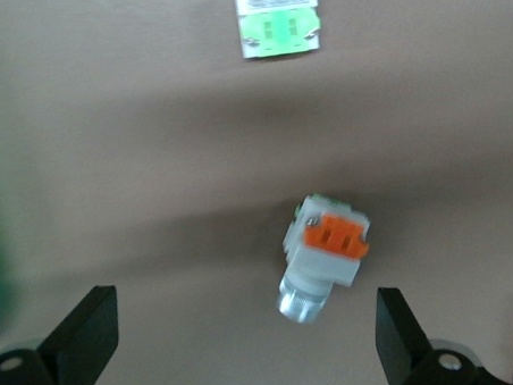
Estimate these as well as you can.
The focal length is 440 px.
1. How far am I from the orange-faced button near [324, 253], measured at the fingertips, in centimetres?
Close to 7.7 cm.
